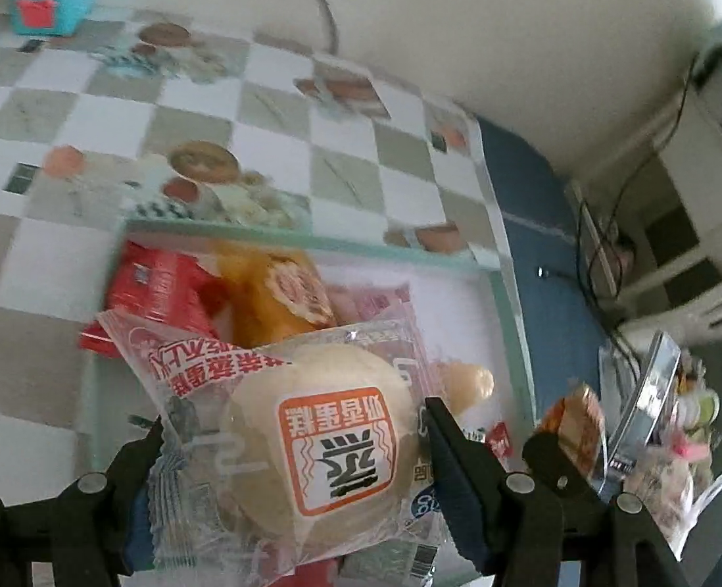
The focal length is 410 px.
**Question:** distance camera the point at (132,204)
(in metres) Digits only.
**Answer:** 0.227

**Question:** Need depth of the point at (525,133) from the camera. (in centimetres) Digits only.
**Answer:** 54.2

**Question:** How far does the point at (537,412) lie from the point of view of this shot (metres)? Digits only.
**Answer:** 0.337

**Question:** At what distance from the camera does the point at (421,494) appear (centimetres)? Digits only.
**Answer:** 9.1

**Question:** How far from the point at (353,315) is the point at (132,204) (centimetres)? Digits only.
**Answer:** 16.0

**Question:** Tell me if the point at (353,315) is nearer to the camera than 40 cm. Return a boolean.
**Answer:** True

